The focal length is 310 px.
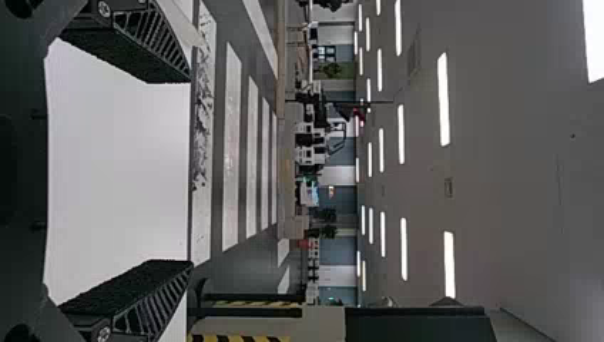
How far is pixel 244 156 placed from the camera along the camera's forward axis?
4.039 m

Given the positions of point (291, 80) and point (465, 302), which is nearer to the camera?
point (465, 302)

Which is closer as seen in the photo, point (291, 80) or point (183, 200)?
point (183, 200)

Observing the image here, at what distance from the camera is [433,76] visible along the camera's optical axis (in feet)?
15.383

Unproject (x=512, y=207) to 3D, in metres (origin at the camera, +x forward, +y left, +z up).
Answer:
(2.693, -1.799, -0.331)

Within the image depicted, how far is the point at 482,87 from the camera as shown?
3.230 meters

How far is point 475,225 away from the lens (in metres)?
3.374

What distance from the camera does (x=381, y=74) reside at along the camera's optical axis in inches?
337.31

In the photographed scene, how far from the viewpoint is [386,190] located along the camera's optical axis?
26.800 feet

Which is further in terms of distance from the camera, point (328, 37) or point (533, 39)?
point (328, 37)

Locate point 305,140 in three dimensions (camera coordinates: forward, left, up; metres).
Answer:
(9.455, 0.040, 0.893)

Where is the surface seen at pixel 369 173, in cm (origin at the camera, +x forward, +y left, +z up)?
(1110.1, -224.8, -12.5)

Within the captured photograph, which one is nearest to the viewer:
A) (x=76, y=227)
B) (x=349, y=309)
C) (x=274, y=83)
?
(x=76, y=227)

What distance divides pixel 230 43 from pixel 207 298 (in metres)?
2.620

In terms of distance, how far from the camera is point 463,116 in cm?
365.3

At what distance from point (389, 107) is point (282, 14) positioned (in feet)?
10.915

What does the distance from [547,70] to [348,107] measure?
456.1cm

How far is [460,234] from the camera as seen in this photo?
3.725 metres

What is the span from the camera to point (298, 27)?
7184mm

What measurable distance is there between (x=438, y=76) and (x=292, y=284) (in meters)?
7.638

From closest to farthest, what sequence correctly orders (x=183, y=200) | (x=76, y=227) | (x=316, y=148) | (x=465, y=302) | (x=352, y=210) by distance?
(x=76, y=227) → (x=183, y=200) → (x=465, y=302) → (x=316, y=148) → (x=352, y=210)

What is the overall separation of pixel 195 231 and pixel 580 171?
2.773 meters

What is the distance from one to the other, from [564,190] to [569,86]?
70.8cm
